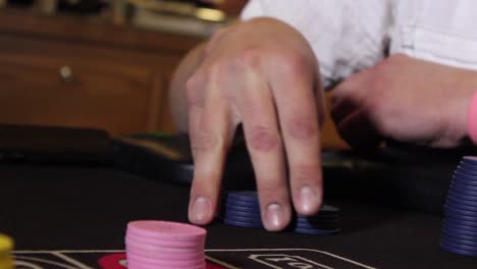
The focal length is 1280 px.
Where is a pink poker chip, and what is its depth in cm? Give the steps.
Pixel: (166, 230)
Edge pixels: (127, 226), (206, 233)
Size in pixels = √((206 - 127)² + (233 - 226)²) = 79 px
Real size ≈ 3.9 cm
Distance = focal length × real size / size in pixels = 1280 × 3.9 / 79 = 63.2 cm
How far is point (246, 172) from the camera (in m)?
0.930
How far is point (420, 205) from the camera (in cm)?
92.5
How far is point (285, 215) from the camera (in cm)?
77.4
